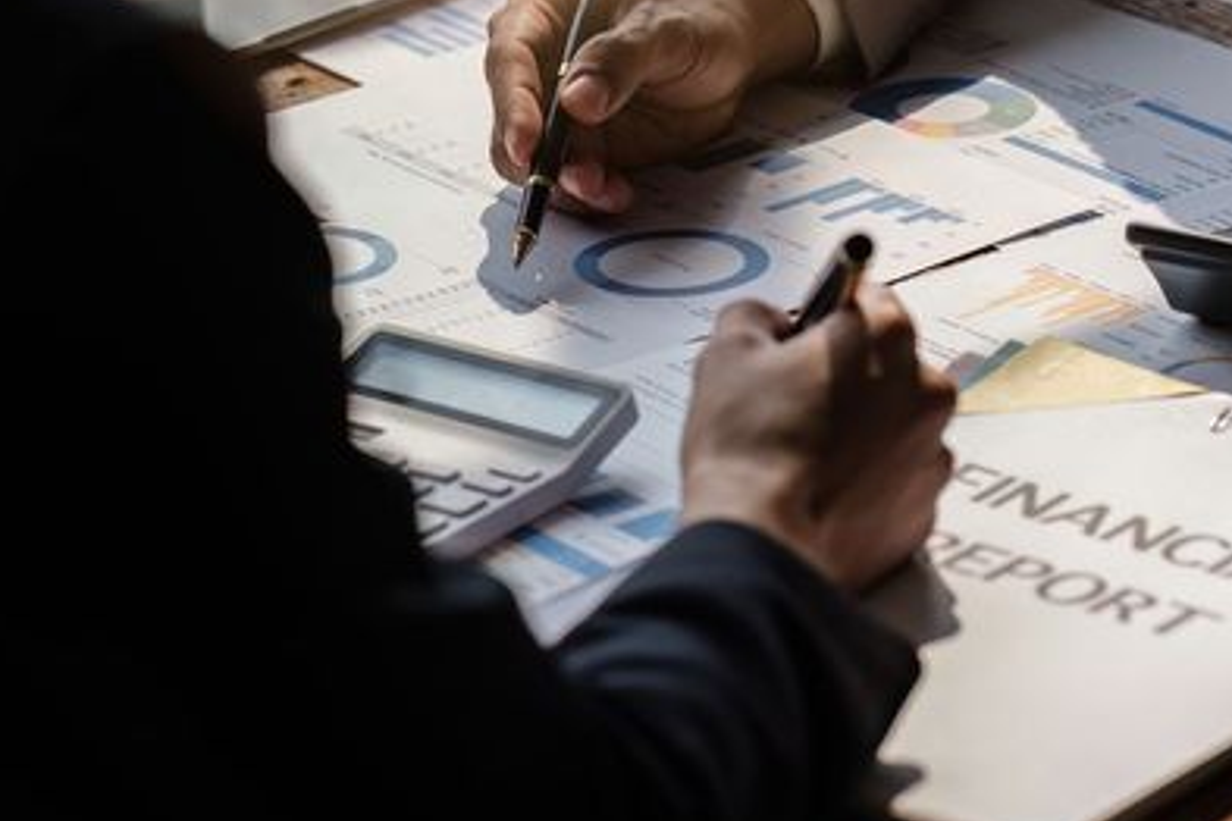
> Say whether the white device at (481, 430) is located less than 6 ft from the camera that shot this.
yes
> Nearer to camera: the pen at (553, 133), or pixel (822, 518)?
pixel (822, 518)
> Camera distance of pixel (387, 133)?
approximately 4.9 ft
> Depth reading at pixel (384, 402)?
approximately 4.1 ft
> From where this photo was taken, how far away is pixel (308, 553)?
approximately 3.2 ft
